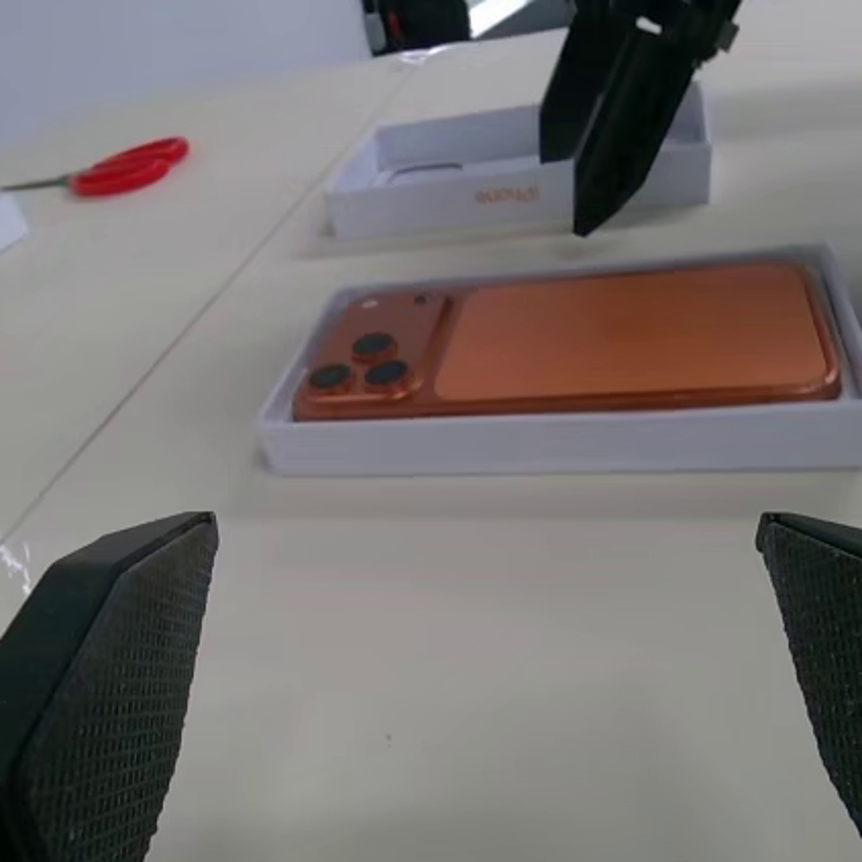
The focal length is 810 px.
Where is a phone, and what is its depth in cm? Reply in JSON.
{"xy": [714, 333], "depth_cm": 23.0}
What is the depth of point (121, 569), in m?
0.077
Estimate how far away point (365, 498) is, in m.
0.242
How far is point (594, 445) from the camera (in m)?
0.224
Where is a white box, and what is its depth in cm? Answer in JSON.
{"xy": [801, 435], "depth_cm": 20.6}
